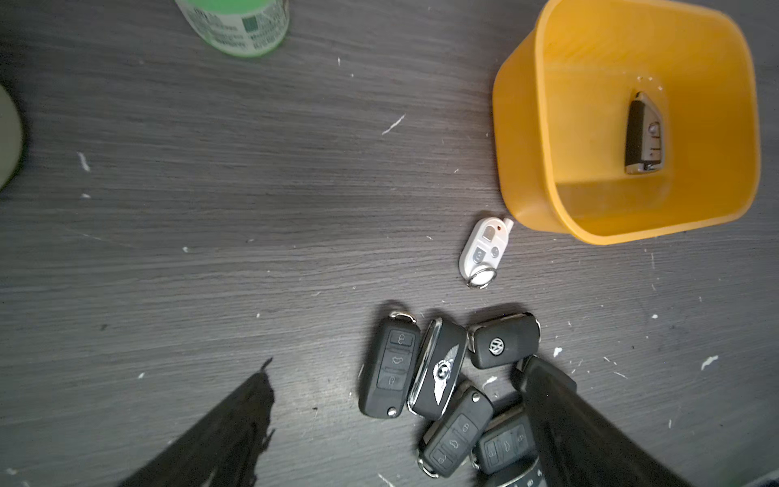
the black flip key at (388,372) distance from viewpoint: 0.188 meters
the black flip key at (388,372) width (real): 0.033 meters
estimated 3D distance, the black flip key at (388,372) to the green jar at (242,26): 0.217 meters
the green jar at (242,26) observed depth: 0.151 meters
